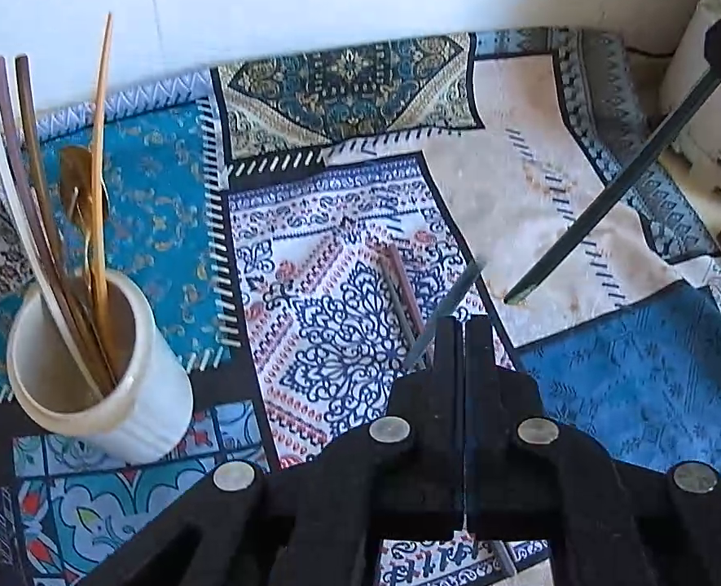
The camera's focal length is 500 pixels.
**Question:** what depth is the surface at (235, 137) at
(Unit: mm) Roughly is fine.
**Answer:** 433

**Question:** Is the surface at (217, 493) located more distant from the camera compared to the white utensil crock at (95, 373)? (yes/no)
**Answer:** No.

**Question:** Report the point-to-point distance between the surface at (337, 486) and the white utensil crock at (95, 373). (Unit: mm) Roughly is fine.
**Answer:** 240

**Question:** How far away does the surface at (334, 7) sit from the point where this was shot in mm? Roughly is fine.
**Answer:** 375

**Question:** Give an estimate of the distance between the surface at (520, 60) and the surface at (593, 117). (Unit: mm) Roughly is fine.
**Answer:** 97

